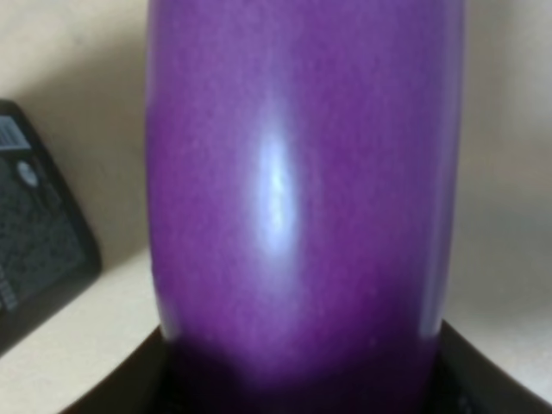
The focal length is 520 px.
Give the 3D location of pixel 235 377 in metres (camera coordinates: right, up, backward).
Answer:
(-0.006, -0.025, -0.078)

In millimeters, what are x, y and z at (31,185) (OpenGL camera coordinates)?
(-67, 5, -146)

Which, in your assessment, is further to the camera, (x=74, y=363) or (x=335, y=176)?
(x=74, y=363)

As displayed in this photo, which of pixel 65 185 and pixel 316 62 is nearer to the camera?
pixel 316 62

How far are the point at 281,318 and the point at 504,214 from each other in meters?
0.121

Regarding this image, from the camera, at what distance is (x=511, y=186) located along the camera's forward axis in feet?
0.552

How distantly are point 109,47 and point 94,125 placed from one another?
0.96 inches

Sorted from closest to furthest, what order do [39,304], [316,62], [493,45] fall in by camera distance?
1. [316,62]
2. [39,304]
3. [493,45]

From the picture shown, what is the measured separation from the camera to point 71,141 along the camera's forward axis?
0.547 ft

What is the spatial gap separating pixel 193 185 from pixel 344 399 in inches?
1.52

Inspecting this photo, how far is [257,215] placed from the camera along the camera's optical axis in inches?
2.84

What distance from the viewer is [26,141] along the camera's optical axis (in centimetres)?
15.7

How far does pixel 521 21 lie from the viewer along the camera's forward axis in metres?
0.162

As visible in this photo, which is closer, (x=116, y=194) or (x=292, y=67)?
(x=292, y=67)

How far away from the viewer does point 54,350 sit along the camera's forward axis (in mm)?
181

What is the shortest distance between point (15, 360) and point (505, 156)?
0.579 ft

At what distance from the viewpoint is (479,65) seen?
0.163 meters

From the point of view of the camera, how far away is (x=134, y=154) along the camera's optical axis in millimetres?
167

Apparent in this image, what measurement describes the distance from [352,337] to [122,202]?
113 mm

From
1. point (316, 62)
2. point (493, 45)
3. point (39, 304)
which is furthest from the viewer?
point (493, 45)

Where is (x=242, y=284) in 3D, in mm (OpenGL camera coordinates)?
(-5, -11, -74)

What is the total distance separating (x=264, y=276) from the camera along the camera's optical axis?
73 millimetres

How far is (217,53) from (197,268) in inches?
1.20
